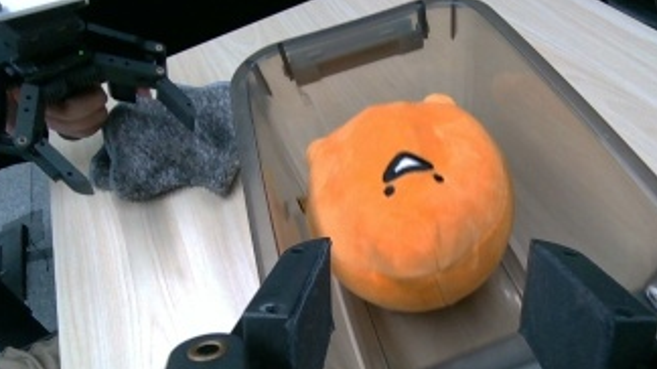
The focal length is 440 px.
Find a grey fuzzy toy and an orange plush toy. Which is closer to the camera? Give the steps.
Grey fuzzy toy: pixel (159, 159), depth ≈ 38.0 cm
Orange plush toy: pixel (410, 195), depth ≈ 21.9 cm
Depths: 21.9 < 38.0
Closer: orange plush toy
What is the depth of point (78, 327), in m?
0.33
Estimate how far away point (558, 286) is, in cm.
8.9
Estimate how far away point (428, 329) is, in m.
0.29
